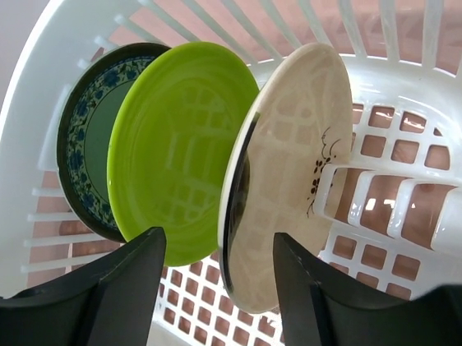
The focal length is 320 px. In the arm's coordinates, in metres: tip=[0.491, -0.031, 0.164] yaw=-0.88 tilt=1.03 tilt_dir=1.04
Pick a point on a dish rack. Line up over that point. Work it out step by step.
Dish rack: pixel (417, 57)
Going straight down, the gripper lands at: (307, 228)
Gap right in the picture ≈ 0.083 m
Gap up in the picture ≈ 0.108 m
Picture right, in the arm's axes = (cos(yaw), sin(yaw)) = (cos(-0.88), sin(-0.88)) = (0.637, -0.771)
Picture up, in the arm's axes = (-sin(yaw), cos(yaw)) = (0.771, 0.637)
Move = gap right · picture right + gap up · picture up = 0.083 · (0.637, -0.771) + 0.108 · (0.771, 0.637) = (0.136, 0.005) m
New position = tip + move = (0.491, -0.031) + (0.136, 0.005) = (0.627, -0.026) m
Distance to move = √(0.136² + 0.005²) = 0.136 m
Lined up already (within 0.02 m)? 0.136 ≥ 0.02, so no
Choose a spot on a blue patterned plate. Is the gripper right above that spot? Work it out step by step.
Blue patterned plate: pixel (94, 103)
Going straight down, the gripper lands at: (307, 228)
Gap right in the picture ≈ -0.104 m
Gap up in the picture ≈ 0.085 m
Picture right, in the arm's axes = (cos(yaw), sin(yaw)) = (cos(-0.88), sin(-0.88)) = (0.637, -0.771)
Picture up, in the arm's axes = (-sin(yaw), cos(yaw)) = (0.771, 0.637)
Move = gap right · picture right + gap up · picture up = -0.104 · (0.637, -0.771) + 0.085 · (0.771, 0.637) = (-0.001, 0.134) m
New position = tip + move = (0.491, -0.031) + (-0.001, 0.134) = (0.490, 0.103) m
Distance to move = √((-0.001)² + 0.134²) = 0.134 m
Lined up (within 0.02 m)? 0.134 ≥ 0.02, so no
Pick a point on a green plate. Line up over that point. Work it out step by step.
Green plate: pixel (183, 110)
Going straight down, the gripper lands at: (307, 228)
Gap right in the picture ≈ -0.043 m
Gap up in the picture ≈ 0.075 m
Picture right, in the arm's axes = (cos(yaw), sin(yaw)) = (cos(-0.88), sin(-0.88)) = (0.637, -0.771)
Picture up, in the arm's axes = (-sin(yaw), cos(yaw)) = (0.771, 0.637)
Move = gap right · picture right + gap up · picture up = -0.043 · (0.637, -0.771) + 0.075 · (0.771, 0.637) = (0.030, 0.081) m
New position = tip + move = (0.491, -0.031) + (0.030, 0.081) = (0.521, 0.050) m
Distance to move = √(0.030² + 0.081²) = 0.086 m
Lined up already (within 0.02 m)? 0.086 ≥ 0.02, so no
